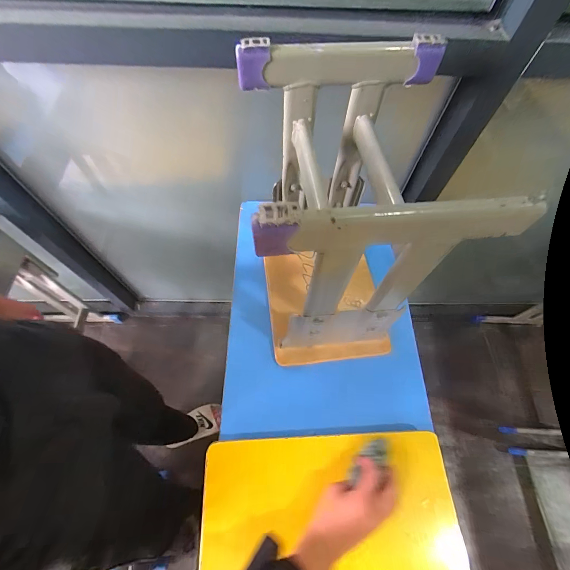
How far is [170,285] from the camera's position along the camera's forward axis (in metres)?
1.243

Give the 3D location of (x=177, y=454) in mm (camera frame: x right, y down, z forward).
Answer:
(-400, 628, 1109)

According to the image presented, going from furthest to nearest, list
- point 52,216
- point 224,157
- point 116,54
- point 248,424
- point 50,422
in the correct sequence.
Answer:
point 52,216 → point 224,157 → point 248,424 → point 116,54 → point 50,422

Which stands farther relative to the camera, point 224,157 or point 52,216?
point 52,216

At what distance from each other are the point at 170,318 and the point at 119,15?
3.597ft

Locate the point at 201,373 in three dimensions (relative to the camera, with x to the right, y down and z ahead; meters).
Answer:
(-0.355, 0.377, 1.269)

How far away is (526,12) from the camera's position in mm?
399

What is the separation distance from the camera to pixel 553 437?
1.076m

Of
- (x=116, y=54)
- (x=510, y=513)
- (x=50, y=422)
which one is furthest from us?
(x=510, y=513)

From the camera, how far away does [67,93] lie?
0.549m

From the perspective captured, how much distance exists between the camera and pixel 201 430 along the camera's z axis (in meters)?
1.104

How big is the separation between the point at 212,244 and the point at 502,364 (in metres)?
1.238

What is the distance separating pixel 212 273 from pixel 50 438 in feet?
2.833

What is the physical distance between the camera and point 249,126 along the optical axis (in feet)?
1.811

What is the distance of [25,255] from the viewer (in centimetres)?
88.5

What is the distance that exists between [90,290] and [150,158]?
2.811 feet

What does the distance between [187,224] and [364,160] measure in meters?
0.502

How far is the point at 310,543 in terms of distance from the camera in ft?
1.256

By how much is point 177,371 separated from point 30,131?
0.948 metres

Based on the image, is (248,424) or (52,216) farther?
(52,216)

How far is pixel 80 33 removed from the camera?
1.391 feet

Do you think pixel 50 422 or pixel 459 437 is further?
pixel 459 437

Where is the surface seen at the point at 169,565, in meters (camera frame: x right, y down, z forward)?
(-0.369, 0.895, 0.953)
